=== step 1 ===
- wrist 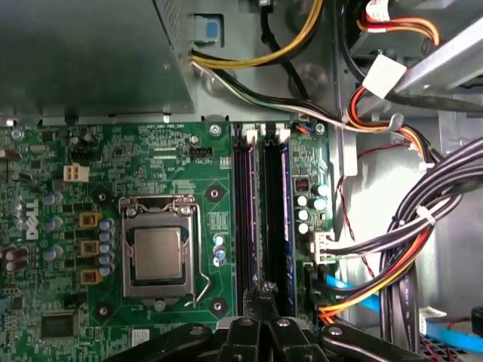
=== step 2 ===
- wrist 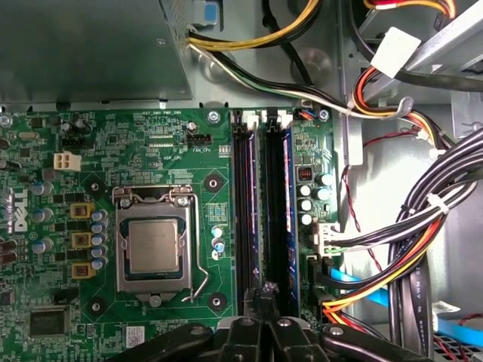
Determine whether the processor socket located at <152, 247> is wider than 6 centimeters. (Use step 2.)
no
